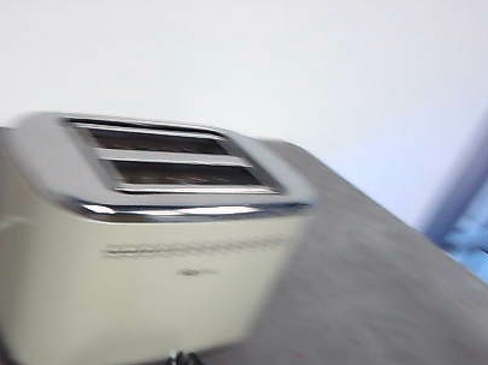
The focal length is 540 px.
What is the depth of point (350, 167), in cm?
131.5
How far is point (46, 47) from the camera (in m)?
0.772
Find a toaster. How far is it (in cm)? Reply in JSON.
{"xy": [146, 237], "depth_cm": 37.5}
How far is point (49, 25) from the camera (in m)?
0.756
